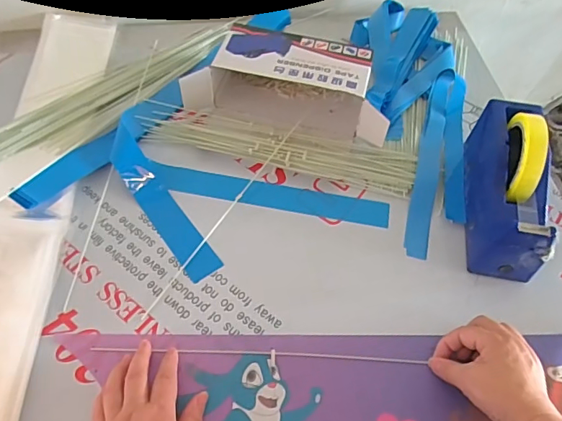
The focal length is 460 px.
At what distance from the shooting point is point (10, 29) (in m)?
0.748

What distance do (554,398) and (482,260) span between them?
0.152m

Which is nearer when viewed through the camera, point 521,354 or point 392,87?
point 521,354

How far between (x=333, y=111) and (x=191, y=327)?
1.216 ft

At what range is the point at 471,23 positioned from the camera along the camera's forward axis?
2.949 ft

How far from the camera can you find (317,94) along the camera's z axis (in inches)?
27.52

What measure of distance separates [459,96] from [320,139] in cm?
22.7

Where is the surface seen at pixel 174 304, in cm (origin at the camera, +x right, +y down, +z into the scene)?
(-11.8, 10.4, 51.4)

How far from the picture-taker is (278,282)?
21.02 inches

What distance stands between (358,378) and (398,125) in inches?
14.29

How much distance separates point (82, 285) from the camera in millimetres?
522

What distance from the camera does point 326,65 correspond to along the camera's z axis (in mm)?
625

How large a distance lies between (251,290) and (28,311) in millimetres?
238

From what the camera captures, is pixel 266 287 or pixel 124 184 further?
pixel 124 184

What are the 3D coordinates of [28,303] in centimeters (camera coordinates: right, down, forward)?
(-27.0, 10.0, 49.7)

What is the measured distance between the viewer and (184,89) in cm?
63.4

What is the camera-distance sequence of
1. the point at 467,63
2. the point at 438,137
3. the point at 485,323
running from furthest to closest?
the point at 467,63 → the point at 438,137 → the point at 485,323

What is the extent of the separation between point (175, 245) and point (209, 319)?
103 mm

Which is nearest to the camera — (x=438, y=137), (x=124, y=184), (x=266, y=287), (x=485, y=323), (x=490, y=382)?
(x=490, y=382)

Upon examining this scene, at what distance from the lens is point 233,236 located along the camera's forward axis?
0.562 metres

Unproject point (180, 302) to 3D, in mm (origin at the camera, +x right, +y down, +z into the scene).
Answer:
(-112, 102, 516)

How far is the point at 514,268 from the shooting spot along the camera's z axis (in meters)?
0.515

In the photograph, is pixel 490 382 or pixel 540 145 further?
pixel 540 145
